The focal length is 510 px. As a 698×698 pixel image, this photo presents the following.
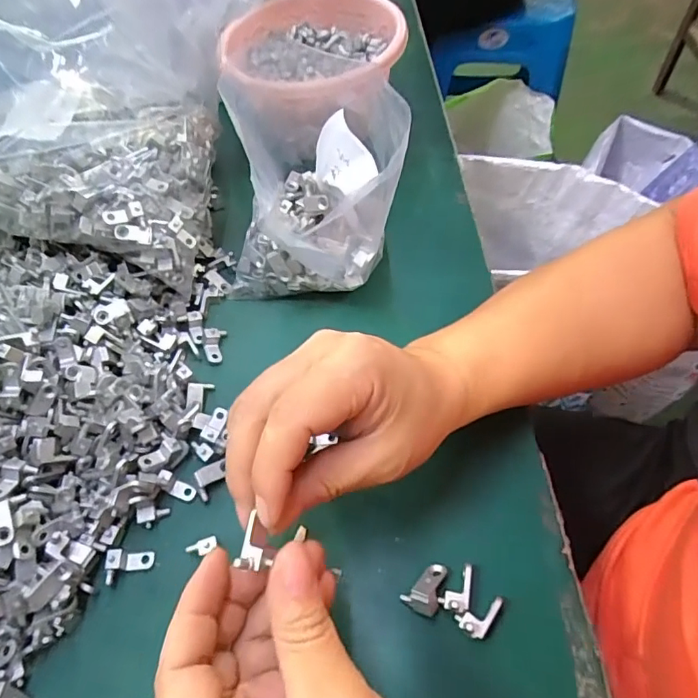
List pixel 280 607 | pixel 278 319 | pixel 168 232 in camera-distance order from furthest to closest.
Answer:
pixel 278 319 → pixel 168 232 → pixel 280 607

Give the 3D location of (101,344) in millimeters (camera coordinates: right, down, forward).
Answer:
(-154, -3, 307)

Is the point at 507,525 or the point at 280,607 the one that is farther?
the point at 507,525

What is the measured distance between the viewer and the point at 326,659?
16.7cm

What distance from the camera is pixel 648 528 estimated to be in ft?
1.077

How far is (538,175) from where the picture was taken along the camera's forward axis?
0.515 meters

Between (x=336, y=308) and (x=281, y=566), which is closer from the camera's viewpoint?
(x=281, y=566)

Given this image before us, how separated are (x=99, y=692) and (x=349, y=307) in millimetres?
256

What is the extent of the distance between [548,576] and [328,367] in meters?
0.161

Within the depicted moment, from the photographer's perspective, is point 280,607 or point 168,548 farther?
point 168,548

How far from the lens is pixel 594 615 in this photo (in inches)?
12.87

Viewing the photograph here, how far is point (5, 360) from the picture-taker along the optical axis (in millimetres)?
276

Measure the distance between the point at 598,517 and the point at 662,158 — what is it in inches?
20.38

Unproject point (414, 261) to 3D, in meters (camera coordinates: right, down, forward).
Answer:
(0.047, -0.064, 0.371)

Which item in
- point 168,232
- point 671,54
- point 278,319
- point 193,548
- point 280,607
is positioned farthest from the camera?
point 671,54

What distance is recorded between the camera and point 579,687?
0.778ft

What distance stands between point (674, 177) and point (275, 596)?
27.89 inches

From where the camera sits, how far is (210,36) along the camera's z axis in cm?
33.1

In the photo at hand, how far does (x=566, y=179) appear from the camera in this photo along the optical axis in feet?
1.670

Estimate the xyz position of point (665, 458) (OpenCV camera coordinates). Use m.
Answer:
(0.244, 0.084, 0.416)

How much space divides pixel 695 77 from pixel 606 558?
134.4 cm

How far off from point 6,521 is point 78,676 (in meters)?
0.084

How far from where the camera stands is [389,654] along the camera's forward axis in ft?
0.820
